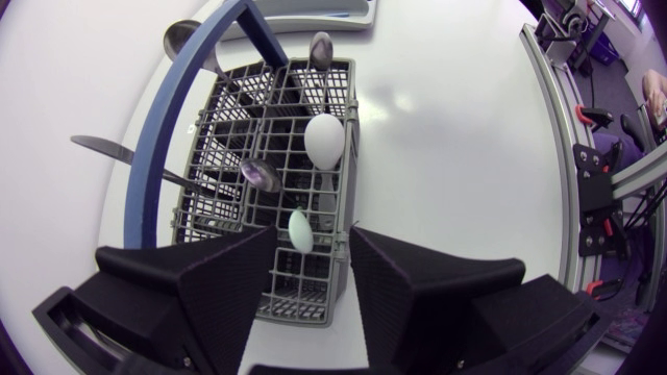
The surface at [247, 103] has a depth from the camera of eight inches.
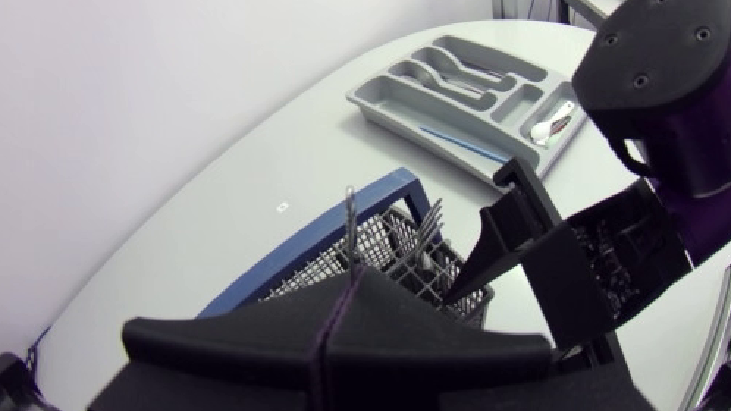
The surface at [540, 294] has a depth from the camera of four inches.
